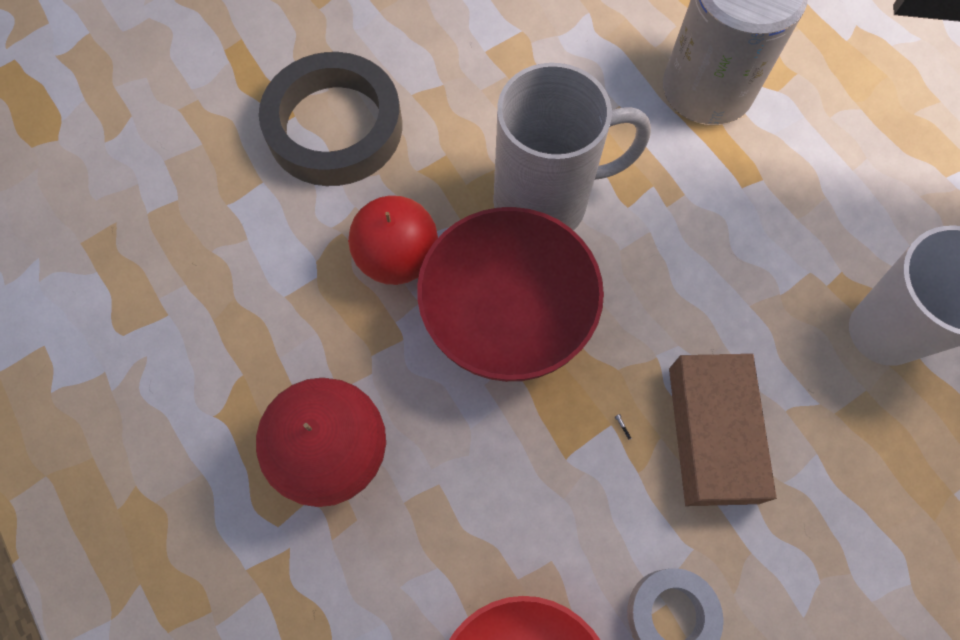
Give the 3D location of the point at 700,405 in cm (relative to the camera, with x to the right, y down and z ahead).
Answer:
(14.2, 5.5, 47.7)

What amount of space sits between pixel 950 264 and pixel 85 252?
60.0 centimetres

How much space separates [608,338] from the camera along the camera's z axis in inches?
20.72

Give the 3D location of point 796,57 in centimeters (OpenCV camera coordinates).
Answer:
(26.1, -21.7, 61.2)

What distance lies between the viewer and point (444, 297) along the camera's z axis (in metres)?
0.518

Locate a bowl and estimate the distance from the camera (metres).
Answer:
(510, 293), 0.534 metres

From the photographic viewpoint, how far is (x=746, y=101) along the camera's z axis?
0.564 metres

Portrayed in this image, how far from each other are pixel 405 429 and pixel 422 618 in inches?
4.72

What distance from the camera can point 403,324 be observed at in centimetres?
52.9

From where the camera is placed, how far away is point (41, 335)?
526 millimetres

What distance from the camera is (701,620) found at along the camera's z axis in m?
0.451

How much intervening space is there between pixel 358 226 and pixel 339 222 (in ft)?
0.209

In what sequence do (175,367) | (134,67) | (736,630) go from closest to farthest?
(736,630)
(175,367)
(134,67)

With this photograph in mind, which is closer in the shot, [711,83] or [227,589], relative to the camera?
[227,589]

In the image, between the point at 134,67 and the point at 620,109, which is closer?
the point at 620,109

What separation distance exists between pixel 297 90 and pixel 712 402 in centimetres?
38.9

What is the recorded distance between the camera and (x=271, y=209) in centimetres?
56.1

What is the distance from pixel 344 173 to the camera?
0.554 metres

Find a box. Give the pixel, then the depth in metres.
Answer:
[721,430], 0.471 metres
